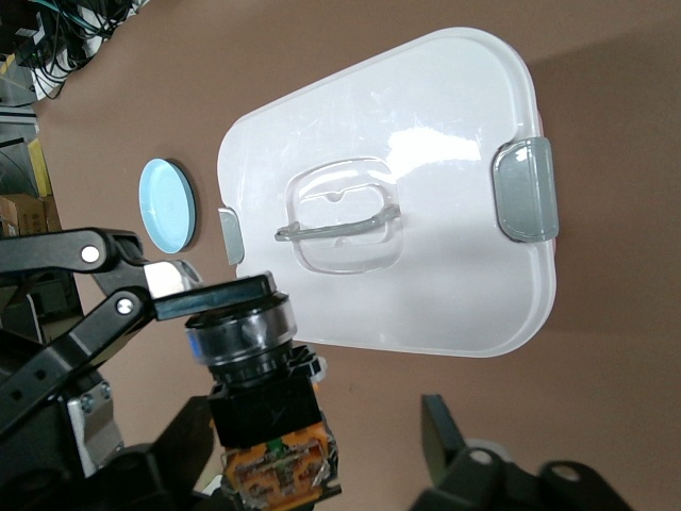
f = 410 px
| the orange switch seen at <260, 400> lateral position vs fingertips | left: 14 millimetres |
